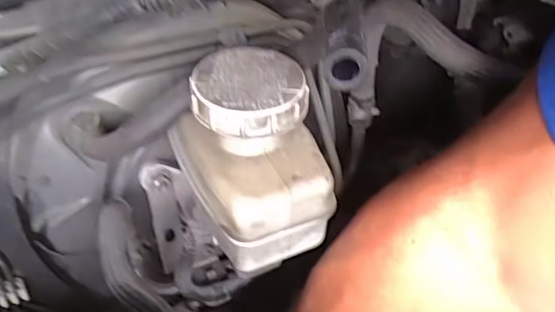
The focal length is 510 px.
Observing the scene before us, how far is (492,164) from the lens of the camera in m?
0.209

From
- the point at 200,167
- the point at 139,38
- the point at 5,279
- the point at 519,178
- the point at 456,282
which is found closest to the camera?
the point at 519,178

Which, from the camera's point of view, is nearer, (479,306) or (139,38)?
(479,306)

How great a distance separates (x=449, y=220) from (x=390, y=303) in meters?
0.050

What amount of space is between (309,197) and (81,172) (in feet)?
0.555

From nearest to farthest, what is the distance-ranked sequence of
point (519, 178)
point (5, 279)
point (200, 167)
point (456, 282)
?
point (519, 178), point (456, 282), point (200, 167), point (5, 279)

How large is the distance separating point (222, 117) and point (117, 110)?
0.122 meters

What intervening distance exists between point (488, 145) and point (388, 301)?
0.279 feet

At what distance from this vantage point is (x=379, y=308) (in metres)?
0.243

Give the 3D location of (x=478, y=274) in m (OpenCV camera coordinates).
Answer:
(0.088, 0.052, 0.225)

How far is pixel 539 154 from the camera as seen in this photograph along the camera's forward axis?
19.3 centimetres

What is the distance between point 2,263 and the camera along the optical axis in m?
0.460

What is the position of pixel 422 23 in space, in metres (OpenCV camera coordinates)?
(0.083, -0.076, 0.295)

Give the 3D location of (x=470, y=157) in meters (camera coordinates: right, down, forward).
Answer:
(0.083, 0.001, 0.221)

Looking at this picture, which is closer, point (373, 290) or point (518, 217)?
point (518, 217)

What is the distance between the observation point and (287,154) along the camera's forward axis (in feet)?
0.840

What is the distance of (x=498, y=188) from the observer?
204mm

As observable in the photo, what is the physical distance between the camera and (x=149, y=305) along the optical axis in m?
0.264

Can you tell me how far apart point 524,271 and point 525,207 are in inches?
1.31

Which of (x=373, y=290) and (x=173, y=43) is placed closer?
(x=373, y=290)

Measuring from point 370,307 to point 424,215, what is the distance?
0.054 m

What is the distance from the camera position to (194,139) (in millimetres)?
264

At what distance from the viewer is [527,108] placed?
0.681 ft
